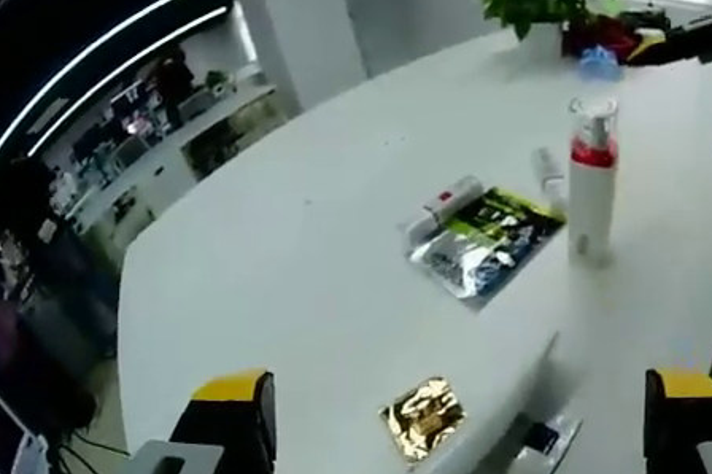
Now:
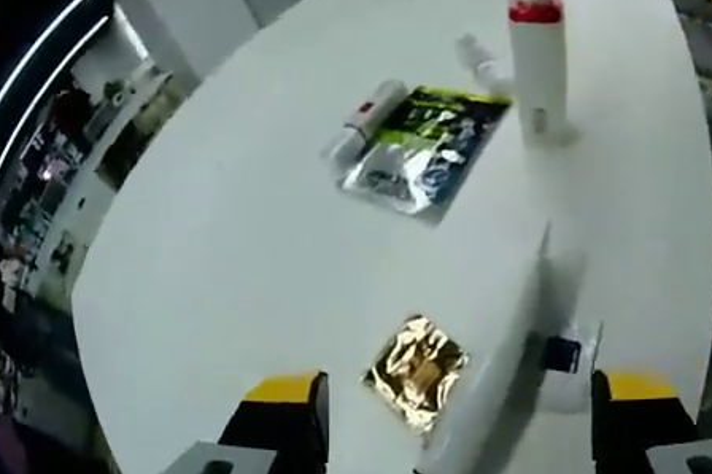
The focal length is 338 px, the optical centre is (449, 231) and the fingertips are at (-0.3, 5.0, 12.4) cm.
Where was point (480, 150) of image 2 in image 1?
[530, 258]
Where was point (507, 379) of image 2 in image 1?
[491, 442]
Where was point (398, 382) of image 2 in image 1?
[407, 423]
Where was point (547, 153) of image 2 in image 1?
[584, 272]
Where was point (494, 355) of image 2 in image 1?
[485, 421]
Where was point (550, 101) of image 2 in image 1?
[595, 230]
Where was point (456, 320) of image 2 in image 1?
[468, 390]
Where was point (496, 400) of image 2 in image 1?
[478, 454]
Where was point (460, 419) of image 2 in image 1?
[444, 458]
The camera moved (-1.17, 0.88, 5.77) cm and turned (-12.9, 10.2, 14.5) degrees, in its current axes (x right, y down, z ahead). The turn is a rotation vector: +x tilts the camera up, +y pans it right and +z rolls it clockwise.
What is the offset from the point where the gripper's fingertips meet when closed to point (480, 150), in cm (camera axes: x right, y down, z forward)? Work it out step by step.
In image 1: (530, 258)
Lens distortion: too large to triangulate
Estimated depth ≈ 29.5 cm
Right of the camera ≈ 2.8 cm
Down from the camera ≈ -7.2 cm
From the fingertips = (right, down, depth) − fingertips = (2.8, -7.2, 29.5) − (-0.3, 5.0, 12.4) = (3.1, -12.2, 17.1) cm
Would the fingertips close on that exact spot? no
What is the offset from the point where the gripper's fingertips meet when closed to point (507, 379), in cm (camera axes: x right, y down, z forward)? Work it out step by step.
In image 1: (491, 442)
Lens distortion: too large to triangulate
Estimated depth ≈ 16.7 cm
Right of the camera ≈ 3.1 cm
Down from the camera ≈ 7.9 cm
From the fingertips = (right, down, depth) − fingertips = (3.1, 7.9, 16.7) − (-0.3, 5.0, 12.4) = (3.4, 2.9, 4.3) cm
Would the fingertips close on that exact spot? no
